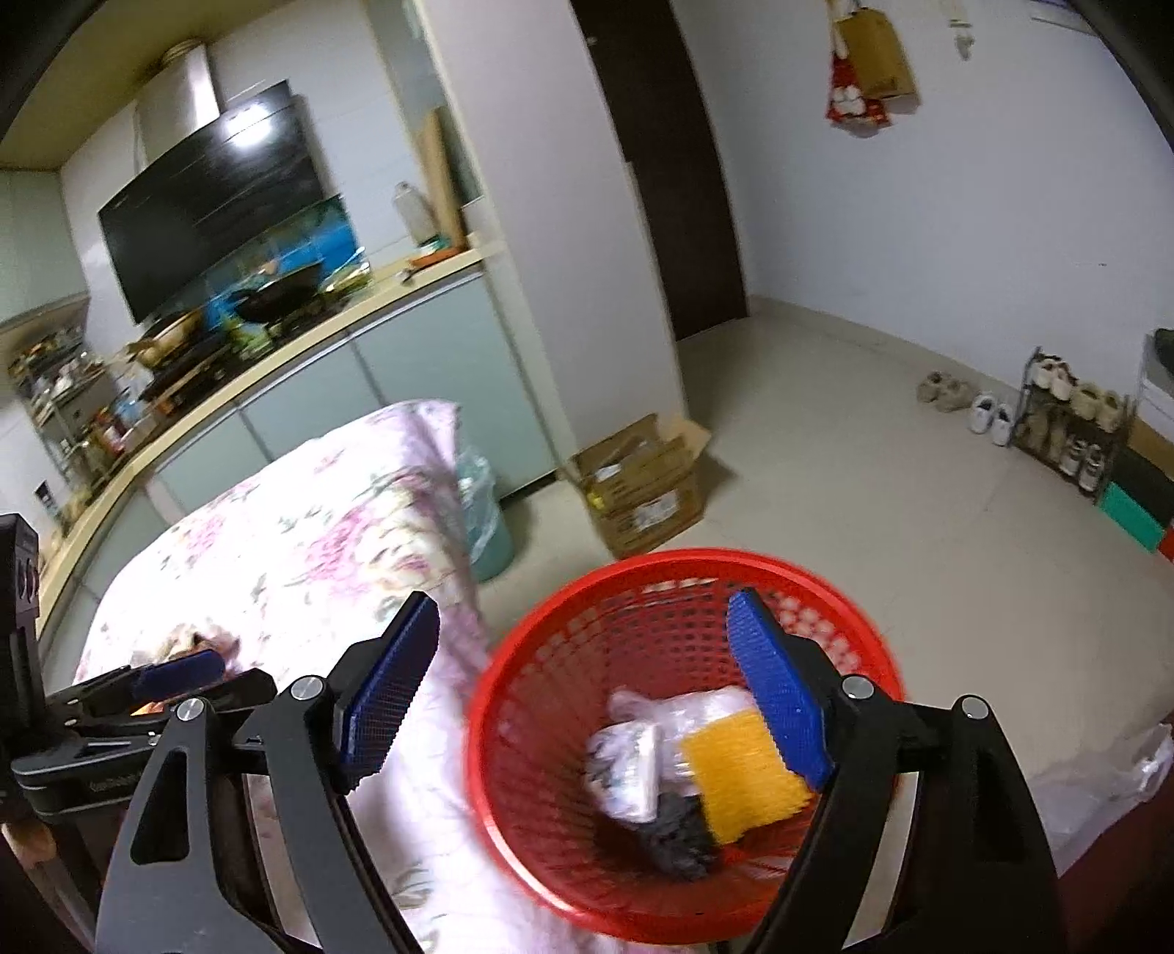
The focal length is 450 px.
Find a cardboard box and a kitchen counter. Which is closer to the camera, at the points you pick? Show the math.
Cardboard box: at (647, 485), depth: about 104.8 cm
Kitchen counter: at (294, 351), depth: about 93.8 cm
Compare the depths: 93.8 < 104.8
Answer: kitchen counter
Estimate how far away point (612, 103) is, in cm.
141.1
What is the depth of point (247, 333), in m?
1.257
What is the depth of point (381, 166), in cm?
118.8
